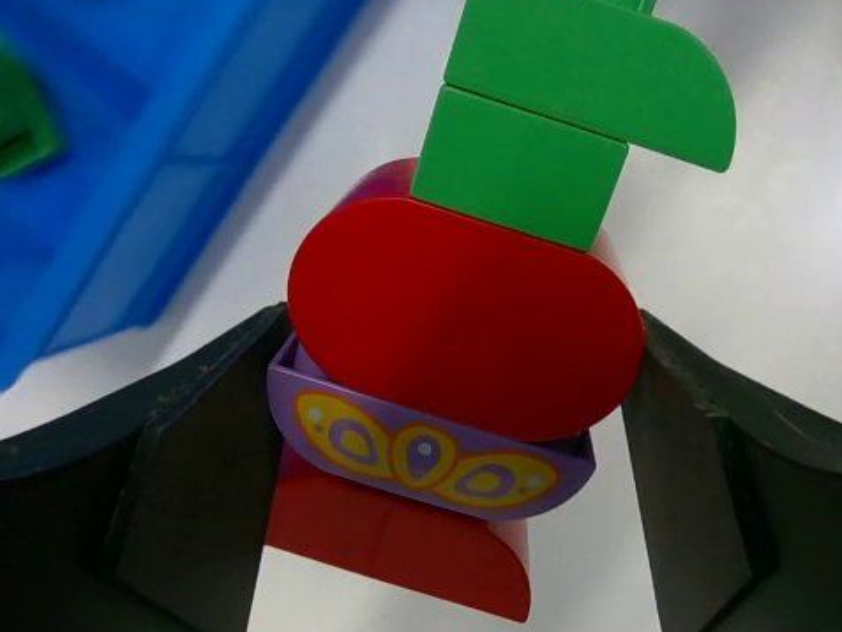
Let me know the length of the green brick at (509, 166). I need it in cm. 3.1cm
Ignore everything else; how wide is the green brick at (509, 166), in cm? 1.8cm
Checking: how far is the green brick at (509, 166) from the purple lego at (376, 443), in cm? 5.7cm
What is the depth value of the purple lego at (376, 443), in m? 0.127m
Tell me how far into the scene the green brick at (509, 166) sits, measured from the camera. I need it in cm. 11.0cm
